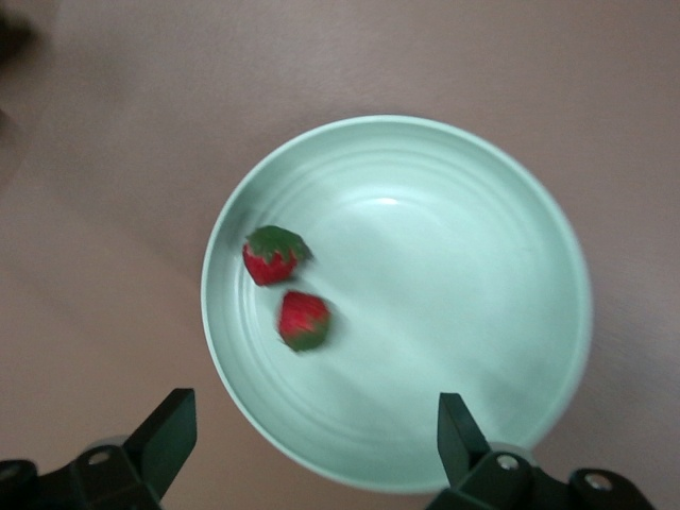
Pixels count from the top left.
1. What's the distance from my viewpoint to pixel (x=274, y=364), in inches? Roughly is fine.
10 in
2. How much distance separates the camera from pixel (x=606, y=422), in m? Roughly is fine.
0.22 m
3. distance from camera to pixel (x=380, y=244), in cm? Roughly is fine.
23 cm
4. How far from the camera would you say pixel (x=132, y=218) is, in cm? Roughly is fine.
26 cm
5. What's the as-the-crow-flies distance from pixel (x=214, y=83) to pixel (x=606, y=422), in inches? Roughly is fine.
12 in
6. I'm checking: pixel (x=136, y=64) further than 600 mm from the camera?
No
